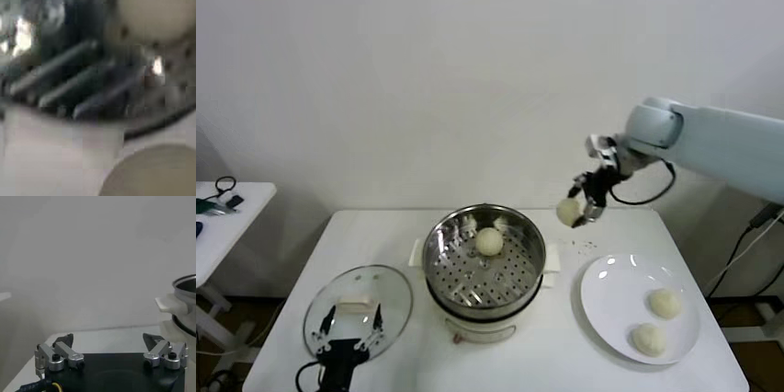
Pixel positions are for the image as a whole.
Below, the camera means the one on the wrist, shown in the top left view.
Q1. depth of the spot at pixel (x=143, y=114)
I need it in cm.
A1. Depth: 38 centimeters.

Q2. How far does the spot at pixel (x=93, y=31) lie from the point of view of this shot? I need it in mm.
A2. It's roughly 393 millimeters from the lens.

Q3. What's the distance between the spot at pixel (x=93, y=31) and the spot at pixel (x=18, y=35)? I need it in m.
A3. 0.07 meters or so.

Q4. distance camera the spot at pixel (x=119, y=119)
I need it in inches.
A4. Estimated at 15 inches.

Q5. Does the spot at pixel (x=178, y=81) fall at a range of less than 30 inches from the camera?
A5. Yes.

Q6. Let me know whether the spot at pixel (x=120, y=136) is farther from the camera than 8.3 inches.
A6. Yes.

